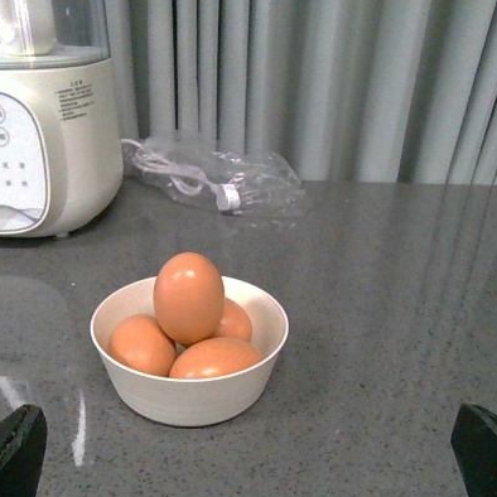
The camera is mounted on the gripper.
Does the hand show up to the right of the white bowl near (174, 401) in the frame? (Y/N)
Y
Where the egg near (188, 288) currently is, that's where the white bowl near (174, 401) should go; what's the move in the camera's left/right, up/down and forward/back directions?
right 0.7 centimeters, up 6.1 centimeters and forward 1.2 centimeters
